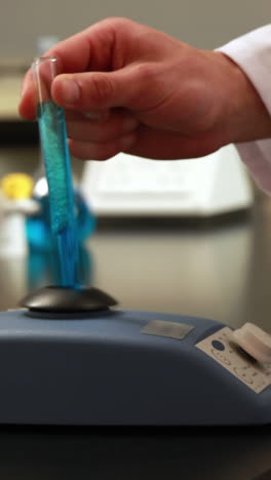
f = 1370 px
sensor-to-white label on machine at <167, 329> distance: 840 mm
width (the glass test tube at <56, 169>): 15 mm
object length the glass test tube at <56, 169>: 149 mm
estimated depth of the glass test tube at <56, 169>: 877 mm
